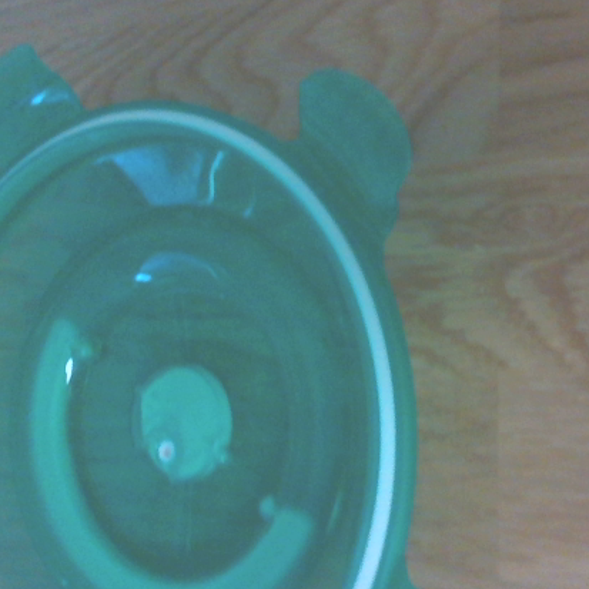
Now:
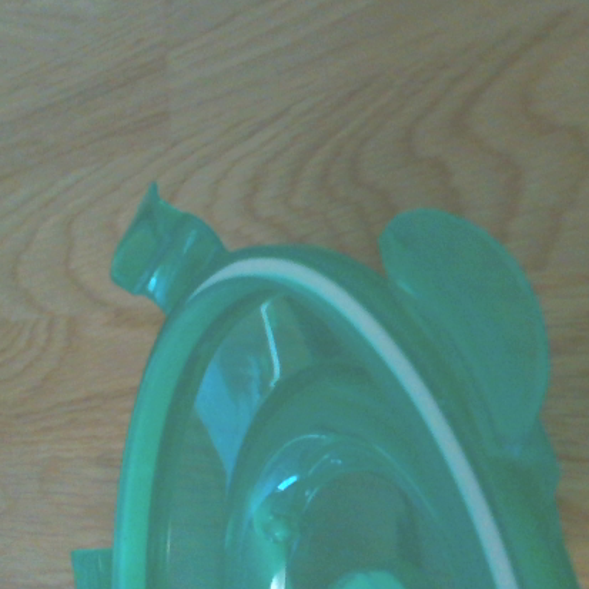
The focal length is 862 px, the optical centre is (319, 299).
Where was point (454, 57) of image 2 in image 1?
[191, 20]
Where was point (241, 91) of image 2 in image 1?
[18, 29]
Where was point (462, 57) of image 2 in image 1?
[197, 21]
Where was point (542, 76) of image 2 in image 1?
[251, 41]
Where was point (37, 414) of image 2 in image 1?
out of view
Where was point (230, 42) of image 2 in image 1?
out of view
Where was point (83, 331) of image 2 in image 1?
out of view
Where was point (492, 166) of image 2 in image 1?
[212, 103]
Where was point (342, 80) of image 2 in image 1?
[105, 28]
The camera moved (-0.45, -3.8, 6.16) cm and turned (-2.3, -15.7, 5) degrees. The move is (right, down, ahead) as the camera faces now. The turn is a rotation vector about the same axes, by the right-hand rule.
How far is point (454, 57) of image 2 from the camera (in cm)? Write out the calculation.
Match in image 1: (191, 20)
Lens distortion: small
Corrected for the turn = (191, 20) rotated by (2.3, 15.7, -5) degrees = (403, -15)
Disparity in y = -15 - 57 = -72 px
Pixels from centre = -15 - 299 = -314 px
Depth = (focal length * move down - pixels from centre * move ahead) / disparity = (862 * (-3.8) - (-314) * 6.16) / (-72) = (-3275.6 - (-1934.24)) / (-72) = -1341.36 / (-72) = 18.6 cm
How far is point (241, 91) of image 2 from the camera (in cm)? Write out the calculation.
Match in image 1: (18, 29)
Lens distortion: small
Corrected for the turn = (18, 29) rotated by (2.3, 15.7, -5) degrees = (241, 23)
Disparity in y = 23 - 91 = -68 px
Pixels from centre = 23 - 299 = -276 px
Depth = (focal length * move down - pixels from centre * move ahead) / disparity = (862 * (-3.8) - (-276) * 6.16) / (-68) = (-3275.6 - (-1700.16)) / (-68) = -1575.44 / (-68) = 23.2 cm
